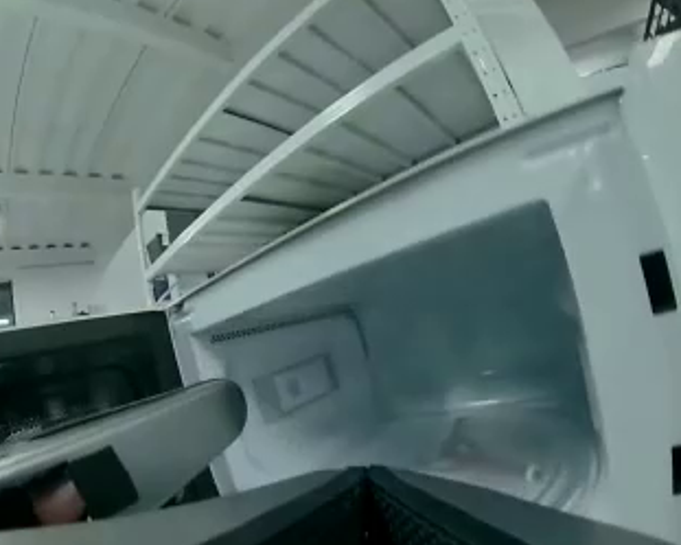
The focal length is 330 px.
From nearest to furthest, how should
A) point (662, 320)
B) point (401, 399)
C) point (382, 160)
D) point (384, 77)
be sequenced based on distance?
1. point (662, 320)
2. point (401, 399)
3. point (384, 77)
4. point (382, 160)

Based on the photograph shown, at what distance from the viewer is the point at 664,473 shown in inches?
3.17

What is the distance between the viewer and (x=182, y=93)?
7.770 feet

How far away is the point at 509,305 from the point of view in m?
0.345

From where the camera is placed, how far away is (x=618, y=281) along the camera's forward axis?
0.098m

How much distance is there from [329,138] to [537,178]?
1006mm

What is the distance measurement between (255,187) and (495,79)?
2.754ft

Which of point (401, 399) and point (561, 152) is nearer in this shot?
point (561, 152)

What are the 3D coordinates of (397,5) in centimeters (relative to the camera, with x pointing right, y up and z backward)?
(17.3, 93.2, -98.3)

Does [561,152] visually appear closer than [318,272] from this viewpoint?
Yes

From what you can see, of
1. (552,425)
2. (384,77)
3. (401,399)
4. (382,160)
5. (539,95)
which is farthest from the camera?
(382,160)

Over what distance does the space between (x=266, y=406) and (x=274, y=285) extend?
0.194m

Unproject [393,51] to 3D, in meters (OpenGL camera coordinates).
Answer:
(0.193, 0.901, -1.213)

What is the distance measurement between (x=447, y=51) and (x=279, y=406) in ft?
2.687

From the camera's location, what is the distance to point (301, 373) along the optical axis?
1.286 ft

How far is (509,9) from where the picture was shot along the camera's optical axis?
36.86 inches

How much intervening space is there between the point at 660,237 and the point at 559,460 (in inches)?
7.96

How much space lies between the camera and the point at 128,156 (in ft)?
9.350

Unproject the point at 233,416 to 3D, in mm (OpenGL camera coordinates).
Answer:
(-45, -58, -126)

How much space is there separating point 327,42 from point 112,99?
202.6 cm

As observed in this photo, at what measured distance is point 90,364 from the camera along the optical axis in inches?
8.54

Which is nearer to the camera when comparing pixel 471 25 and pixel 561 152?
pixel 561 152

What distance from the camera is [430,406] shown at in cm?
41.1
